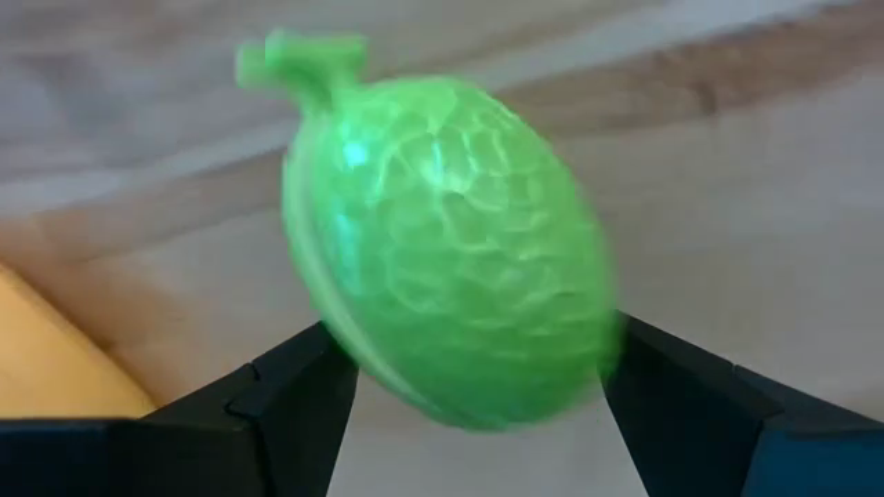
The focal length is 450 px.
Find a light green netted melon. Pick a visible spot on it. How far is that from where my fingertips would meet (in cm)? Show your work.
Where the fingertips would meet: pixel (487, 330), depth ≈ 11.0 cm
Light green netted melon: pixel (450, 257), depth ≈ 7.3 cm
Ahead = object depth - fingertip depth = 7.3 - 11.0 = -3.7 cm
Right of the fingertips ≈ -0.9 cm
Down from the fingertips ≈ -1.8 cm
Total distance = √(ahead² + right² + down²) = √((-3.7)² + (-0.9)² + (-1.8)²) = 4.2 cm
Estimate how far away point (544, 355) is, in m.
0.076
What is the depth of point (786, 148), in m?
0.096
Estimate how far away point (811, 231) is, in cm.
10.4
